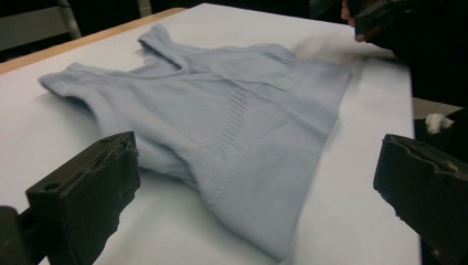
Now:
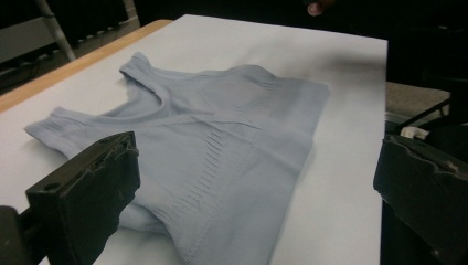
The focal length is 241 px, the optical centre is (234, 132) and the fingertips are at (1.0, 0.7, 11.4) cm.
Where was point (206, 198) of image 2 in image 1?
[231, 148]
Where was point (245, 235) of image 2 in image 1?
[272, 188]
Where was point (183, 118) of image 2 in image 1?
[207, 76]
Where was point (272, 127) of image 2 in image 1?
[298, 92]
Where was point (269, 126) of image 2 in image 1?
[296, 91]
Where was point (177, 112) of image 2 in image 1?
[198, 73]
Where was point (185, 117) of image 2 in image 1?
[209, 75]
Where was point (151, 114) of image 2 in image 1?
[171, 74]
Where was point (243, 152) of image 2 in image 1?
[269, 112]
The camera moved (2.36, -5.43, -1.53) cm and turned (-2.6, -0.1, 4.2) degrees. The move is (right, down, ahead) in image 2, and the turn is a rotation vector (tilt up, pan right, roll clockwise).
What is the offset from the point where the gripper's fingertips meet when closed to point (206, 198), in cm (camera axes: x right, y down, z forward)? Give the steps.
Same point in image 1: (231, 148)
Lens distortion: small
Corrected for the turn = (231, 148) rotated by (2.6, 0.1, -4.2) degrees = (232, 137)
Shift in y = 137 - 198 = -61 px
Pixels from centre = 137 - 132 = 5 px
Depth = (focal length * move down - pixels from centre * move ahead) / shift = (241 * (-5.43) - 5 * (-1.53)) / (-61) = (-1308.63 - (-7.65)) / (-61) = -1300.98 / (-61) = 21.3 cm
Right of the camera = (x - centre x) * depth / focal length = (206 - 234) * 21.3 / 241 = -2.5 cm
Down from the camera = (y - centre y) * depth / focal length = (198 - 132) * 21.3 / 241 = 5.8 cm
From the fingertips = (right, down, depth) - fingertips = (-2.5, 5.8, 21.3) - (1.0, 0.7, 11.4) = (-3.5, 5.1, 9.9) cm
Is that point where the fingertips would close? no
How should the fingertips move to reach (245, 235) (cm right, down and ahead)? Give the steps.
Same point in image 1: (272, 188)
Lens distortion: small
Corrected for the turn = (272, 188) rotated by (2.6, 0.1, -4.2) degrees = (276, 174)
Shift in y = 174 - 235 = -61 px
Pixels from centre = 174 - 132 = 42 px
Depth = (focal length * move down - pixels from centre * move ahead) / shift = (241 * (-5.43) - 42 * (-1.53)) / (-61) = (-1308.63 - (-64.26)) / (-61) = -1244.37 / (-61) = 20.4 cm
Right of the camera = (x - centre x) * depth / focal length = (245 - 234) * 20.4 / 241 = 0.9 cm
Down from the camera = (y - centre y) * depth / focal length = (235 - 132) * 20.4 / 241 = 8.7 cm
From the fingertips = (right, down, depth) - fingertips = (0.9, 8.7, 20.4) - (1.0, 0.7, 11.4) = (-0.1, 8.0, 9.0) cm
Is that point where the fingertips would close? no
